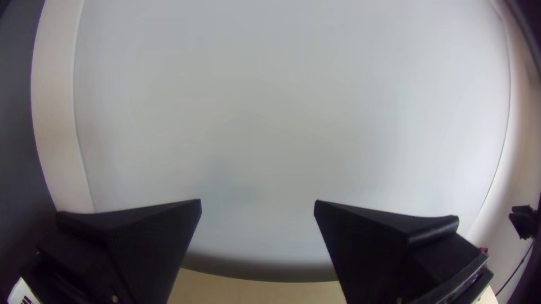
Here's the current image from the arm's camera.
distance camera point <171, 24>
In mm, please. 328
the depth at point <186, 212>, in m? 0.087
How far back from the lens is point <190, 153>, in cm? 42.6
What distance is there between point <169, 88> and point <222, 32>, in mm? 166
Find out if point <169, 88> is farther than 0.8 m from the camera no
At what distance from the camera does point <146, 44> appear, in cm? 34.5
